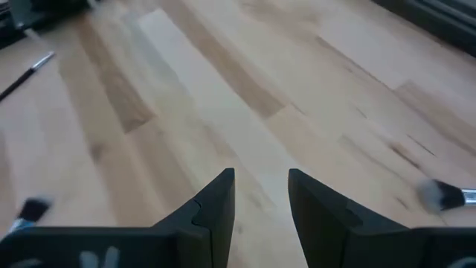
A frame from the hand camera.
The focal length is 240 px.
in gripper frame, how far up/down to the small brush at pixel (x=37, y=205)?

9.9 centimetres down.

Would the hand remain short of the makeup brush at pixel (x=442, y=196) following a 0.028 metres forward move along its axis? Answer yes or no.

Yes.

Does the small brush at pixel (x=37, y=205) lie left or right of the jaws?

Left.

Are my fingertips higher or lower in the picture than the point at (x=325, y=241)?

Higher.

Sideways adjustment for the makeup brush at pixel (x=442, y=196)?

15.6 centimetres to the right.

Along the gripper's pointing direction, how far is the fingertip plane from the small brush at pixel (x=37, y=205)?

11.0 centimetres.

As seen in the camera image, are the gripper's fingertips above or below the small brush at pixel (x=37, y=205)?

Above.

